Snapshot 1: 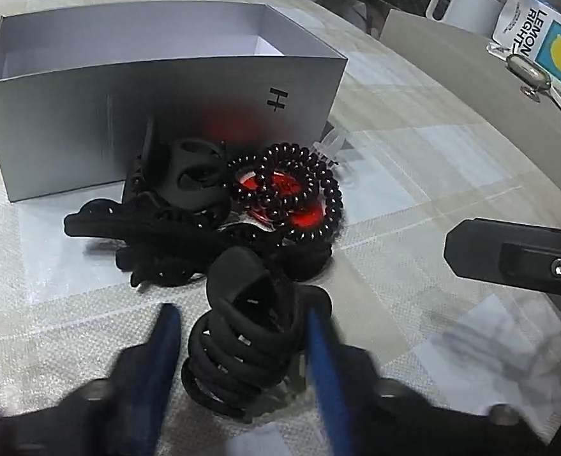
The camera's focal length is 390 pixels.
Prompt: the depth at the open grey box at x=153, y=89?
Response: 158 mm

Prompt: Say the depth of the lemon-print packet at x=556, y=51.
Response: 499 mm

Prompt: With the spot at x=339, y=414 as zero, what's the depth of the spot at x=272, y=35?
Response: 175 mm

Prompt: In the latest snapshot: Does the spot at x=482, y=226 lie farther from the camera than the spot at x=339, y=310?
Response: no

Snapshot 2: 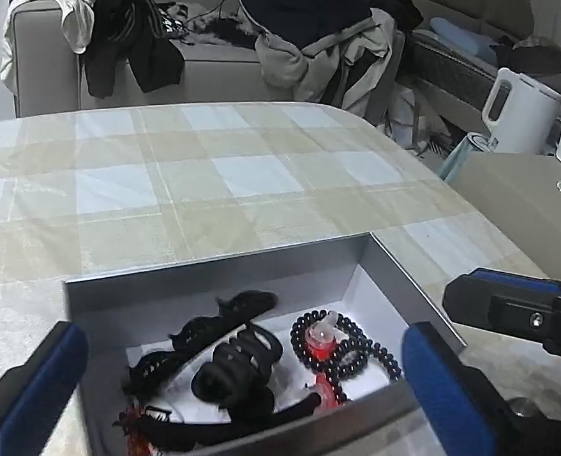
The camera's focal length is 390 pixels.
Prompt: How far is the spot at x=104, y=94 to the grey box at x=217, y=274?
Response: 936 mm

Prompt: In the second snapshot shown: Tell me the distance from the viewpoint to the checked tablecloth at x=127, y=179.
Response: 356 mm

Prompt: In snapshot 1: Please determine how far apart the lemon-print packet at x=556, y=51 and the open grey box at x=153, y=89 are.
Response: 676 mm

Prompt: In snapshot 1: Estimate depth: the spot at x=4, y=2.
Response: 345 mm

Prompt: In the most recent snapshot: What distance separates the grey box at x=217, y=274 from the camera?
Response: 207 mm

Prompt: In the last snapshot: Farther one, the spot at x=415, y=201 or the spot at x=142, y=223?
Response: the spot at x=415, y=201

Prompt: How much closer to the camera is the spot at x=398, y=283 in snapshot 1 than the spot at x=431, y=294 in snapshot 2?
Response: 123 mm

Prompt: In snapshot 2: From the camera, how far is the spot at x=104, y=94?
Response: 941 mm

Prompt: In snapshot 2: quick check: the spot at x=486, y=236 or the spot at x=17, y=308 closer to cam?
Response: the spot at x=17, y=308

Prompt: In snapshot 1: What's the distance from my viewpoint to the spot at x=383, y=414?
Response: 76 mm

